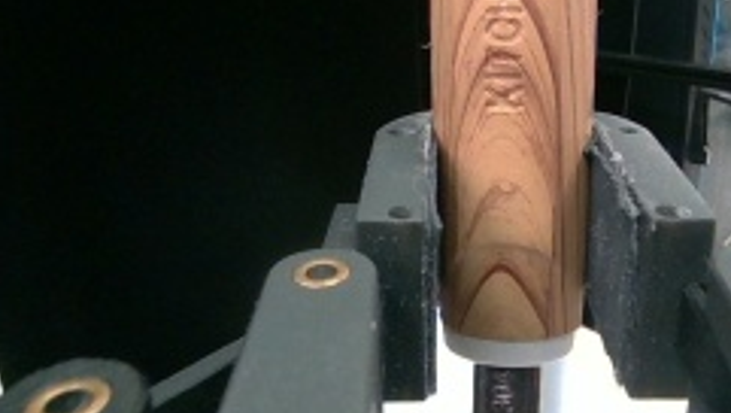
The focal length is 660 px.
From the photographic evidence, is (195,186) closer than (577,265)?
No

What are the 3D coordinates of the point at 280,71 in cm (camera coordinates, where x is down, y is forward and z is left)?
(-25.0, 123.6, 15.2)

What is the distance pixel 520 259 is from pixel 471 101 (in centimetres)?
2.5

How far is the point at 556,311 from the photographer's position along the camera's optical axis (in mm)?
99

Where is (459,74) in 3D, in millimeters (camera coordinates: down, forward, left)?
(-19, 95, -14)

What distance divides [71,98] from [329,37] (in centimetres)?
45.4

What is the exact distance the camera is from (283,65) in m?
1.235

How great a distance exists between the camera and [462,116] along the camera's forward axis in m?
0.096

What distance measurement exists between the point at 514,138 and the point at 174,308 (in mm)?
1235

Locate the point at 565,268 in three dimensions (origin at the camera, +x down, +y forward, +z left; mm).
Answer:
(10, 98, -30)

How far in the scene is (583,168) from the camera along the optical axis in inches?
3.77

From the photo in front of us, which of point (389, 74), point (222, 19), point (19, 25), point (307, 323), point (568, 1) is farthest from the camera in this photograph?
point (389, 74)

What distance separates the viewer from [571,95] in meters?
0.093

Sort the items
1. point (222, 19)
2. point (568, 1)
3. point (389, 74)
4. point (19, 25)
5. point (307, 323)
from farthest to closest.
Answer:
1. point (389, 74)
2. point (222, 19)
3. point (19, 25)
4. point (568, 1)
5. point (307, 323)

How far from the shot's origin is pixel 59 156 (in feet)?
3.557

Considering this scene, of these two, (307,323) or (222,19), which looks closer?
(307,323)

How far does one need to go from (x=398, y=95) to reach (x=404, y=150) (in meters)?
1.329

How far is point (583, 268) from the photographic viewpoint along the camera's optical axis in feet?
0.327

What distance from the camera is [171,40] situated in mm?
1116

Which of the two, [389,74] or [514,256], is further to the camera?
[389,74]

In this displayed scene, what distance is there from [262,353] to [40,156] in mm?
1116

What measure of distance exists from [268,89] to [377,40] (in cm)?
25.4

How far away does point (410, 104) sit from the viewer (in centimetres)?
142.7
